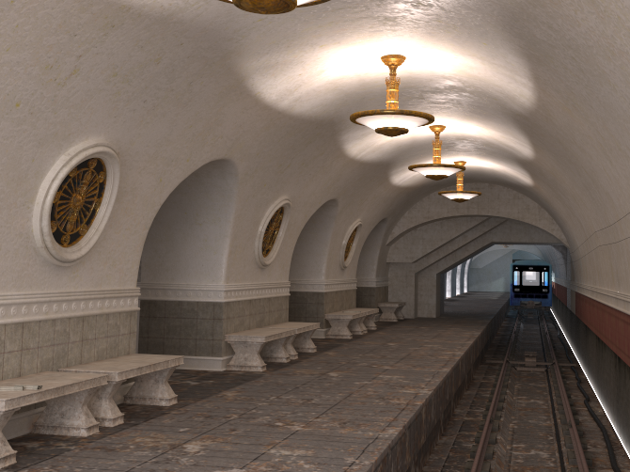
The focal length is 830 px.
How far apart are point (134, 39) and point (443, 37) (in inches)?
129

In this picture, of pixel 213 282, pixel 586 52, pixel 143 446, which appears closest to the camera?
pixel 586 52

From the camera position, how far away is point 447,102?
40.3 ft

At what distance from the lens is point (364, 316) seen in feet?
63.9

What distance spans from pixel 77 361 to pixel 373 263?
52.3 feet

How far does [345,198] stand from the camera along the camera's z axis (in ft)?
56.4

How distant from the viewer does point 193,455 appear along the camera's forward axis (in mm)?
6754

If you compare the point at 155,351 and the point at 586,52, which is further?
the point at 155,351

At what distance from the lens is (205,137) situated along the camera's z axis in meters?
9.74

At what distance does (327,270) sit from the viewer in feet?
59.6

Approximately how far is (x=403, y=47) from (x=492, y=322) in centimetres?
1819

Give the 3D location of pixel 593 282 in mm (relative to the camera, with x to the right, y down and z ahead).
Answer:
(5605, 940, 16552)

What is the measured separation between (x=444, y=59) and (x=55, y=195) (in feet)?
15.3

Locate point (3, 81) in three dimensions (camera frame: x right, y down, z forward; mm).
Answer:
(-2300, -1147, 6255)

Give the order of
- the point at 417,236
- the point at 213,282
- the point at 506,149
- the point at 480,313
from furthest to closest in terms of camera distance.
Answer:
the point at 480,313
the point at 417,236
the point at 506,149
the point at 213,282

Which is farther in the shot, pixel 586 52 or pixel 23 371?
pixel 23 371

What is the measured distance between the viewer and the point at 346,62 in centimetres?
986

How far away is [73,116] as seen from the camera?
7.29 meters

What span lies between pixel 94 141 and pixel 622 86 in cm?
463

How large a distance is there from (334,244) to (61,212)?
35.6 ft

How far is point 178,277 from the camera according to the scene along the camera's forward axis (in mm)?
12350

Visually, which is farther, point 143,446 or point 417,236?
point 417,236

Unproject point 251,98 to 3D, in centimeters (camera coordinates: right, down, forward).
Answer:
(-74, -162, 975)
